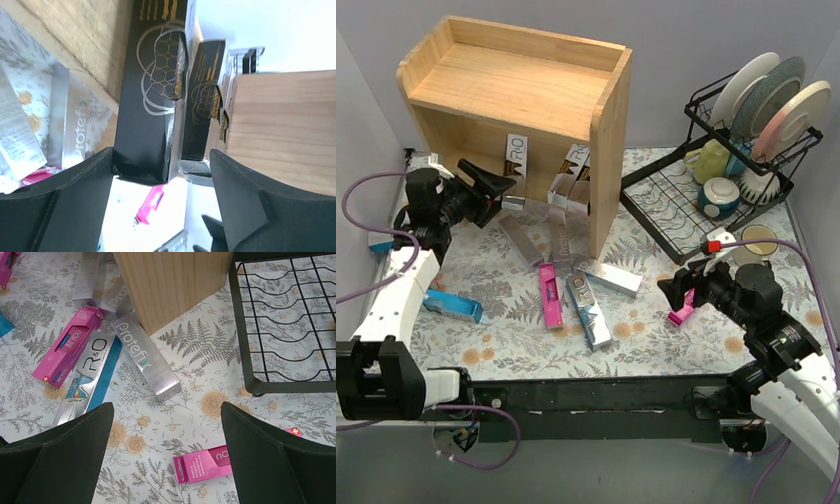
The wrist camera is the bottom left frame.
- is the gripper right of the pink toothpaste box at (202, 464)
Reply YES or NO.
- NO.
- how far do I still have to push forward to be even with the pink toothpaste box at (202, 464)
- Looking down the gripper's axis, the fingertips are behind the pink toothpaste box at (202, 464) by 0.7 centimeters.
